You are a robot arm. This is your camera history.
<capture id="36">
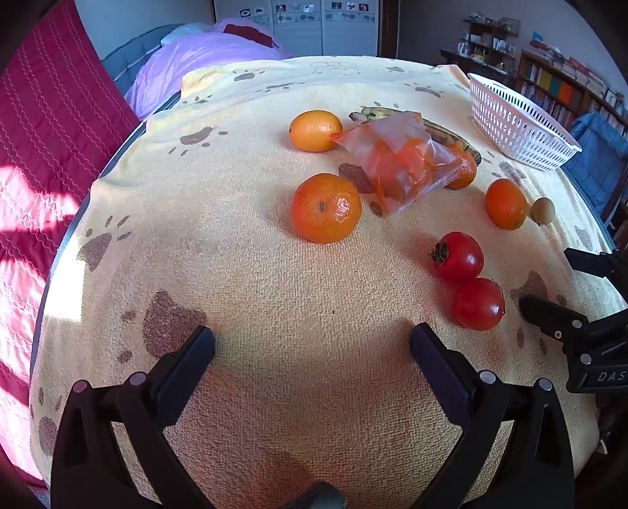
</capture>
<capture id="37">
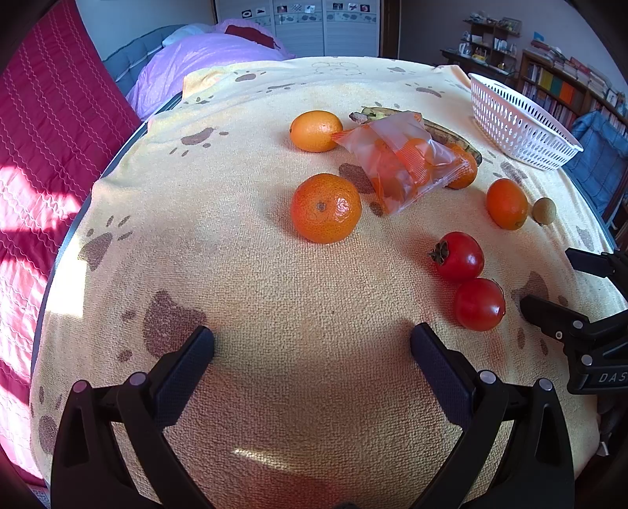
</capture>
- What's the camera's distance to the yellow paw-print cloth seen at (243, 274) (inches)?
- roughly 5.1 in
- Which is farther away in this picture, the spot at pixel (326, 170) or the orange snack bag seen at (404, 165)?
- the spot at pixel (326, 170)
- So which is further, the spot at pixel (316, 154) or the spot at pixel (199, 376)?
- the spot at pixel (316, 154)
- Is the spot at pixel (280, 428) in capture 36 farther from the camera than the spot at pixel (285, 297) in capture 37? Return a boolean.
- false
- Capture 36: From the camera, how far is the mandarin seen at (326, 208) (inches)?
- roughly 4.8 in
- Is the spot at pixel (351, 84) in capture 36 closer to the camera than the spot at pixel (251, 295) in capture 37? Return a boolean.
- false
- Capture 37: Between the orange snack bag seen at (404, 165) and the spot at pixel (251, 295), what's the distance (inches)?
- roughly 4.6 in
